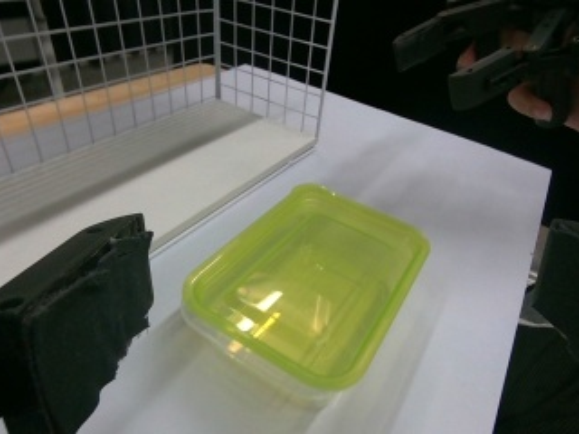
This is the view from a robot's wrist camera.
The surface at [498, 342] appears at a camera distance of 0.27 meters.
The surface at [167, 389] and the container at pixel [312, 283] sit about 0.12 meters from each other.
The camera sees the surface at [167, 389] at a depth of 0.23 meters.
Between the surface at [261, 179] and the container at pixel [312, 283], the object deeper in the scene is the surface at [261, 179].
